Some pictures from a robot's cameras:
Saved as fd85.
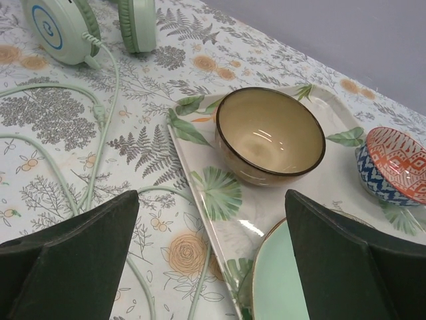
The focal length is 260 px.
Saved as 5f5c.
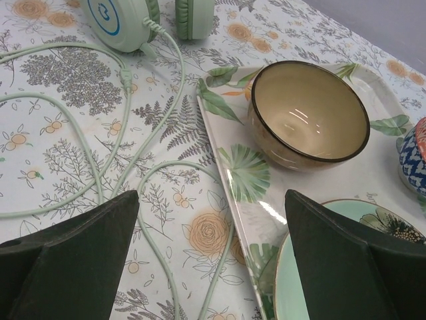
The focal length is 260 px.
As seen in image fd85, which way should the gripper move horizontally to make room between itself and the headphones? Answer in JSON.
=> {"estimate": "right"}
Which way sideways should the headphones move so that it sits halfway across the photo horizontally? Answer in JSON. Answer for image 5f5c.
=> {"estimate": "right"}
